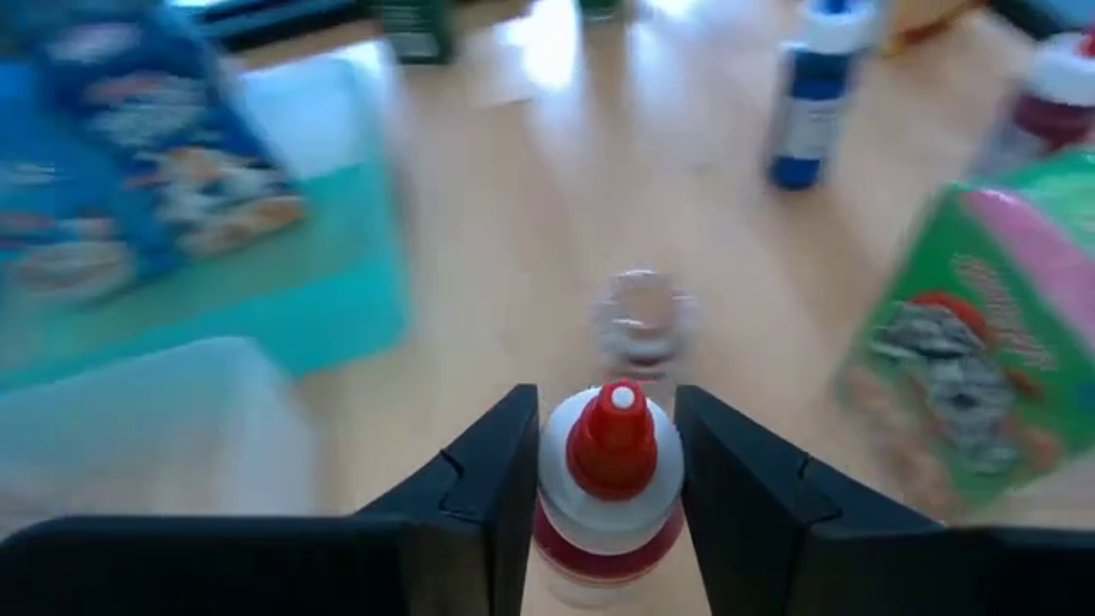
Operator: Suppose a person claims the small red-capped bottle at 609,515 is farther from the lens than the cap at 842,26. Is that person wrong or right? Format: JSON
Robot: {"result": "wrong"}
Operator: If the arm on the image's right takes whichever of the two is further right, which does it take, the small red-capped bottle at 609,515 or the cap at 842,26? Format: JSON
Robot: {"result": "the cap"}
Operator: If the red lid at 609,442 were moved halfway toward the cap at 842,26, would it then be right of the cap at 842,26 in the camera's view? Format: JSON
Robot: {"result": "no"}
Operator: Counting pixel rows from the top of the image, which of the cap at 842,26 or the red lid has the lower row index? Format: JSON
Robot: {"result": "the cap"}
